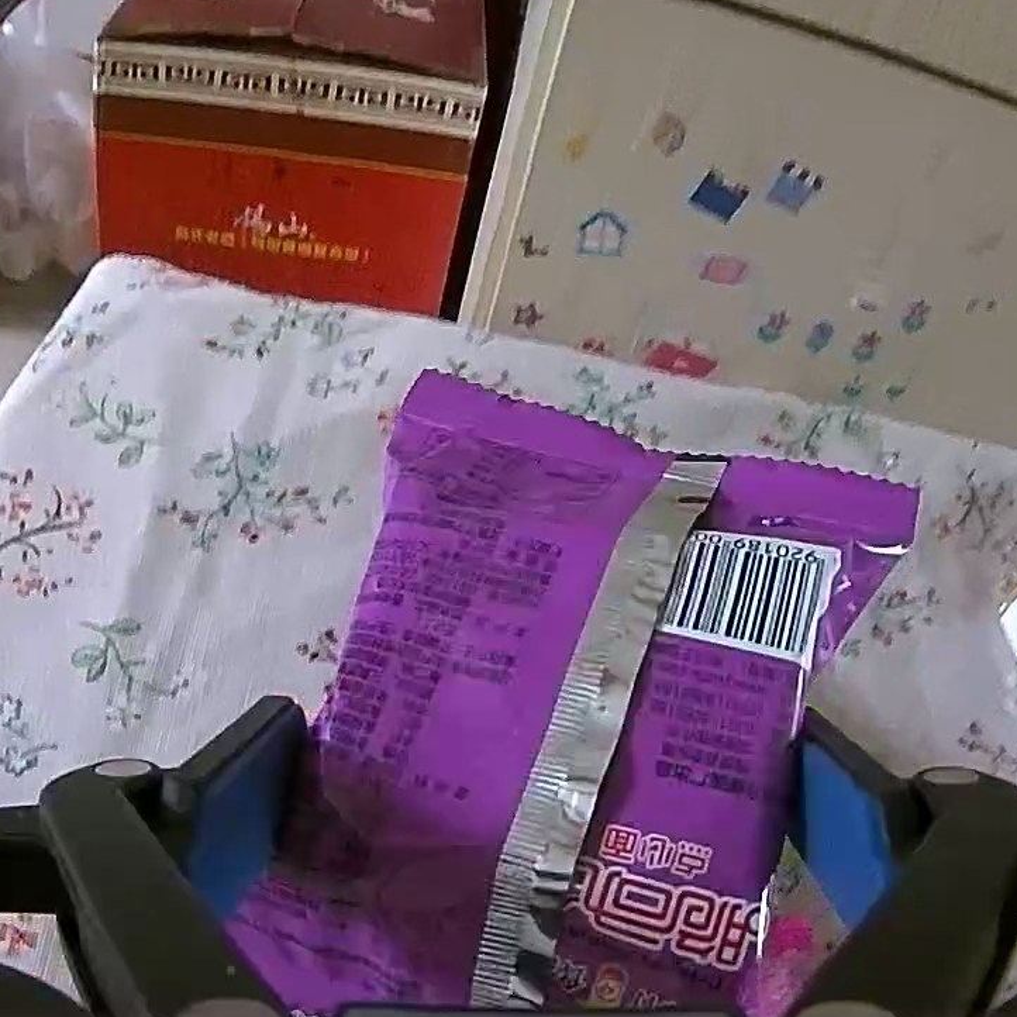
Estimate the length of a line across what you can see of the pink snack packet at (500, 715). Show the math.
True span ≈ 6.2 cm
Endpoints: (341, 663), (788, 810)
Apparent span = sqrt((788 - 341)^2 + (810 - 663)^2) = 471 px
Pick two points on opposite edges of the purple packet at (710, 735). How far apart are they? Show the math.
True span ≈ 2.2 cm
Endpoints: (633, 706), (793, 766)
Apparent span = sqrt((793 - 633)^2 + (766 - 706)^2) = 171 px
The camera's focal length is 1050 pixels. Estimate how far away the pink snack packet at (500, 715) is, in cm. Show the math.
Depth = focal length * true span / apparent span = 1050 * 6.2 / 471 = 13.8 cm
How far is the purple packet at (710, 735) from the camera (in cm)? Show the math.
Depth = focal length * true span / apparent span = 1050 * 2.2 / 171 = 13.5 cm
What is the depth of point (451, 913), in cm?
12.1
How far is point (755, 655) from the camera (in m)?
0.136
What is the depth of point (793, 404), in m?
0.382
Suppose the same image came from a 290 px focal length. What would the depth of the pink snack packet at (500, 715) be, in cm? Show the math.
Depth = focal length * true span / apparent span = 290 * 6.2 / 471 = 3.8 cm
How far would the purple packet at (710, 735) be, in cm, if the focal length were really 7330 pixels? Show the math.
Depth = focal length * true span / apparent span = 7330 * 2.2 / 171 = 94.3 cm
